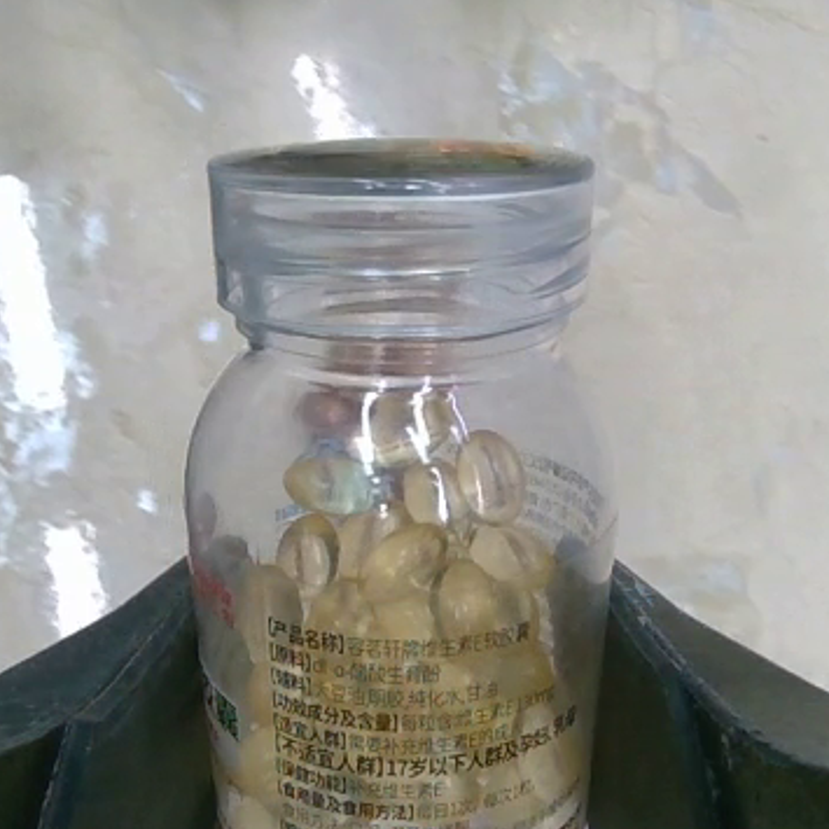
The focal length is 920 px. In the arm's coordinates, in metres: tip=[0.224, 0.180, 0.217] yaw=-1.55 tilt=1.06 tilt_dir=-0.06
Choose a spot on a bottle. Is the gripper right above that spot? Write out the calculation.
Bottle: at (402, 514)
Spot straight below the gripper: (404, 559)
Offset right in the image: about -0.009 m
Offset up in the image: about 0.000 m
Image right, in the arm's axes = (cos(yaw), sin(yaw)) = (cos(-1.55), sin(-1.55)) = (0.021, -1.000)
Image up, in the arm's axes = (-sin(yaw), cos(yaw)) = (1.000, 0.021)
Move = offset right * image right + offset up * image up = -0.009 * (0.021, -1.000) + 0.000 * (1.000, 0.021) = (0.000, 0.009) m
New position = tip + move = (0.224, 0.180) + (0.000, 0.009) = (0.224, 0.189) m
Distance to move = sqrt(0.000^2 + 0.009^2) = 0.009 m
Lined up (within 0.02 m)? 0.009 < 0.02, so yes
